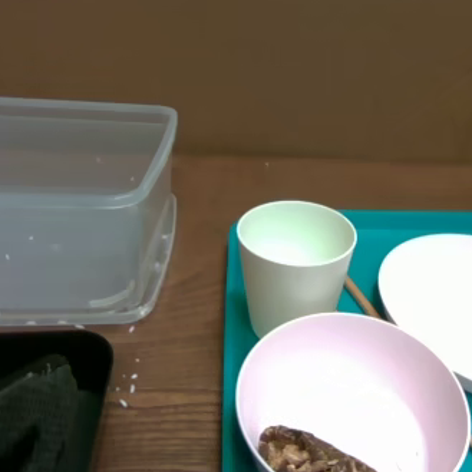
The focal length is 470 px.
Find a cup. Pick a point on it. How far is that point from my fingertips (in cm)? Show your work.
Where the fingertips would meet: at (295, 381), depth ≈ 9.5 cm
Cup: at (296, 236), depth ≈ 33.4 cm
Forward = object depth - fingertip depth = 33.4 - 9.5 = 23.9 cm
Right of the fingertips ≈ -0.2 cm
Down from the fingertips ≈ -2.0 cm
Straight-line distance = sqrt(forward^2 + right^2 + down^2) = sqrt(23.9^2 + (-0.2)^2 + (-2.0)^2) = 24.0 cm
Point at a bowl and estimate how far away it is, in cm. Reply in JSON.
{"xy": [342, 379], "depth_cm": 28.9}
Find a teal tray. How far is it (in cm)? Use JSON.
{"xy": [386, 228], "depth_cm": 47.5}
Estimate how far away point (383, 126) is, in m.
0.62
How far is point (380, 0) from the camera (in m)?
0.54
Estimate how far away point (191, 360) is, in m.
0.31
